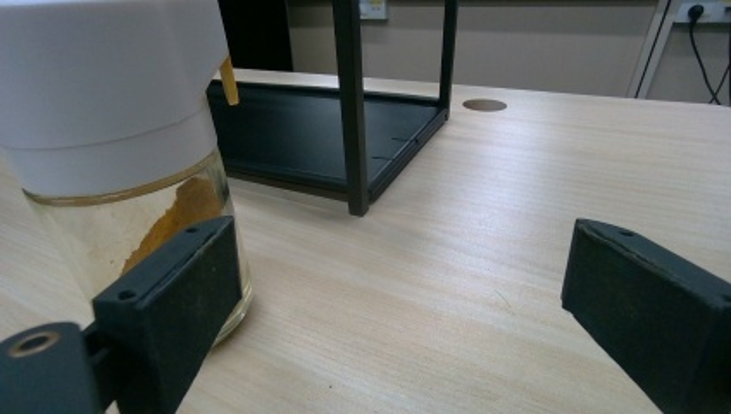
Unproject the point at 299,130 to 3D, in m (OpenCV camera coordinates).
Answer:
(-0.077, -0.092, 0.443)

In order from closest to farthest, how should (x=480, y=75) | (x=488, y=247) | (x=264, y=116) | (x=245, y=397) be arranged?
(x=245, y=397), (x=488, y=247), (x=264, y=116), (x=480, y=75)

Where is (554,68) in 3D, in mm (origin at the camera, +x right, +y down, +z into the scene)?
(668, -493, 1308)

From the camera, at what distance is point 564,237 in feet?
0.88

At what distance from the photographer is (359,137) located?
267 mm

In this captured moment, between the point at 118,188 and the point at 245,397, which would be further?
the point at 245,397

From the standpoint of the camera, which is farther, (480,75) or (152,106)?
(480,75)

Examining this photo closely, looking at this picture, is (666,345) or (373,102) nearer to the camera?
(666,345)

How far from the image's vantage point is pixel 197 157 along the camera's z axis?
0.494 feet

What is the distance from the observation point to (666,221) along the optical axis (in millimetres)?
279

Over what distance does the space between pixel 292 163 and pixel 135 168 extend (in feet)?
0.78

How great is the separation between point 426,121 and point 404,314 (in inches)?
10.94

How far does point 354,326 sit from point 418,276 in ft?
0.18

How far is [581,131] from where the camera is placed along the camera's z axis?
43.9cm

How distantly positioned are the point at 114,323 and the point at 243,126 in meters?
0.43

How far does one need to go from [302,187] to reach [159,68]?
22.3cm

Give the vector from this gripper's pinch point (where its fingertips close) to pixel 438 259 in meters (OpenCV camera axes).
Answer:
(0.041, 0.026, 0.139)

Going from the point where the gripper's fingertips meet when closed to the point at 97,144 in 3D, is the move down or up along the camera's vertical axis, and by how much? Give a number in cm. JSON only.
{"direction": "up", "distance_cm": 3.0}

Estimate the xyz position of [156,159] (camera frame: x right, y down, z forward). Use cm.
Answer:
(-7.7, -1.8, 13.7)

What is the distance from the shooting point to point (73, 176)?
0.13 m

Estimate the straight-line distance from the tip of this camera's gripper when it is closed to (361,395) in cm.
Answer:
9.6

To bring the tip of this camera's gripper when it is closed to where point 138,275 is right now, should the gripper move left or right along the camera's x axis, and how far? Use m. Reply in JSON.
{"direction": "left", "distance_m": 0.050}

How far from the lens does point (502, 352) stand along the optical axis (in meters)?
0.19

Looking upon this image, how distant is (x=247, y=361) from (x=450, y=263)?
5.38 inches

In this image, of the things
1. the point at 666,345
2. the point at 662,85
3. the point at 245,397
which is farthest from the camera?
the point at 662,85

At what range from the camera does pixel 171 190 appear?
144 millimetres

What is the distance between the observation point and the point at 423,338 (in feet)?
0.64
